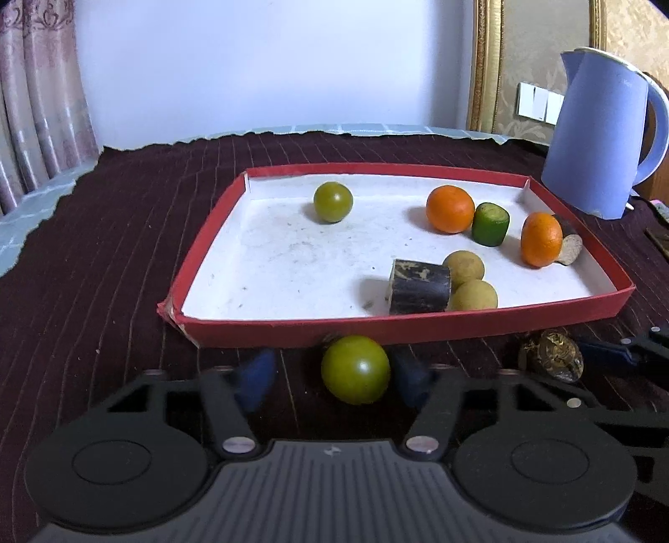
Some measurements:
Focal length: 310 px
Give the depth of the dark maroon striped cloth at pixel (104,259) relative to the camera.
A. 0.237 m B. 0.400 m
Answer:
A. 0.237 m
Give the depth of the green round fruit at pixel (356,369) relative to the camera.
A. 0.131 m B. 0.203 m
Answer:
A. 0.131 m
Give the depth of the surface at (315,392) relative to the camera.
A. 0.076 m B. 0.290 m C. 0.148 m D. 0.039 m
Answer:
C. 0.148 m
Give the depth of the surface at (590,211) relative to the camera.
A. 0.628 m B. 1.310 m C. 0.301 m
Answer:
C. 0.301 m
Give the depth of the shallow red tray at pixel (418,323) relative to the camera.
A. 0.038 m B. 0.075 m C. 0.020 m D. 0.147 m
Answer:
D. 0.147 m
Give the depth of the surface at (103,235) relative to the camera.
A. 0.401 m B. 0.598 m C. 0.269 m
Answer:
C. 0.269 m
